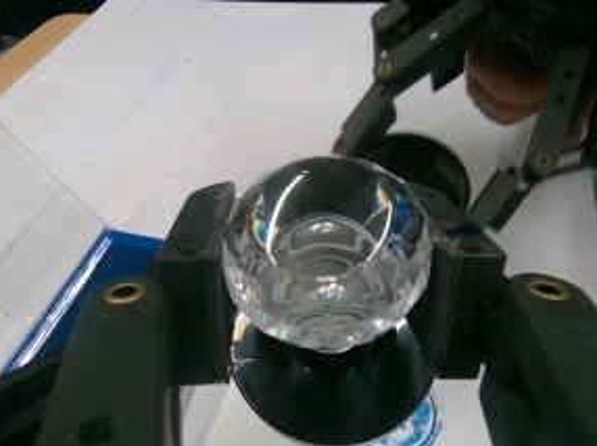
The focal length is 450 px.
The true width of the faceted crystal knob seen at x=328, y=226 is 1.6 in.
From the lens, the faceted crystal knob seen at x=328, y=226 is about 3.9 in away.
